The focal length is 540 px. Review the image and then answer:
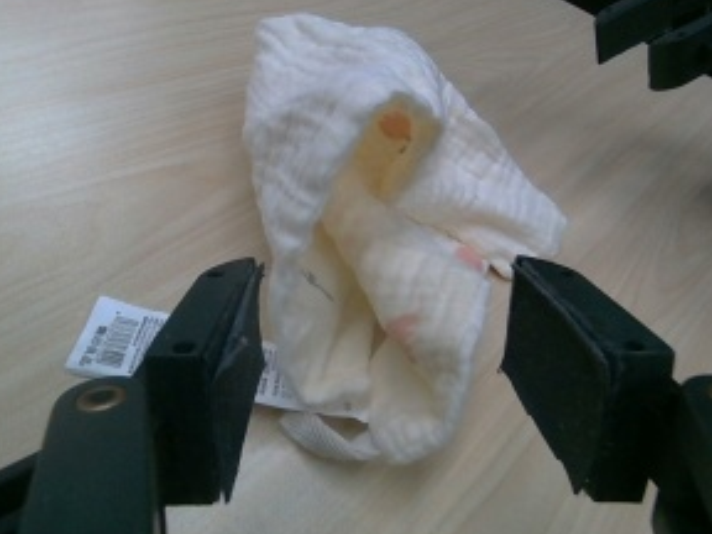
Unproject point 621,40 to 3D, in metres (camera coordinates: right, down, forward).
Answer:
(0.135, -0.115, 0.276)

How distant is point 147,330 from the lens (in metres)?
0.176

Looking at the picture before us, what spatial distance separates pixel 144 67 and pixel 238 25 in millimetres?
86

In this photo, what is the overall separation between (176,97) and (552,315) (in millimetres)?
240

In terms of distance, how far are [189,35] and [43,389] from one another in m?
0.238

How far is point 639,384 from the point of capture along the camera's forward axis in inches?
2.81

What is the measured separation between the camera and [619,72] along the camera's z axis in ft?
1.536

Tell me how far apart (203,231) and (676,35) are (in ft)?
0.741

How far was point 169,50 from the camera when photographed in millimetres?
299

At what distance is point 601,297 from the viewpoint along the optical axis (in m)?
0.086

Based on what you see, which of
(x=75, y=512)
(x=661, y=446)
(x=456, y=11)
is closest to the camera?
(x=75, y=512)

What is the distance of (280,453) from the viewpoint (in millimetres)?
162

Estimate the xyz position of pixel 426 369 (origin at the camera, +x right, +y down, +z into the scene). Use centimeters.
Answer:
(2.3, 3.4, 17.9)

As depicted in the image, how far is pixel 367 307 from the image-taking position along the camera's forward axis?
200 millimetres

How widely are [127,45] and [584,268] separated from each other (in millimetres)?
269

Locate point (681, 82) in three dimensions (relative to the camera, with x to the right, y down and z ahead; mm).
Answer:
(151, -86, 254)

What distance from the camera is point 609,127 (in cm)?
38.5

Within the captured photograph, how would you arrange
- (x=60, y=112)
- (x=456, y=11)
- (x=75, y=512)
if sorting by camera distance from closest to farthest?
(x=75, y=512), (x=60, y=112), (x=456, y=11)

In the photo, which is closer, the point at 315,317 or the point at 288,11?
the point at 315,317

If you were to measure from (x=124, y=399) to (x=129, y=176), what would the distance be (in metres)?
0.182

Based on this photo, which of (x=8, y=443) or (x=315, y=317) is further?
(x=315, y=317)

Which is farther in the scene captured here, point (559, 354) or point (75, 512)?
point (559, 354)

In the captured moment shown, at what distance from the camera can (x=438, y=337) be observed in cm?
17.4
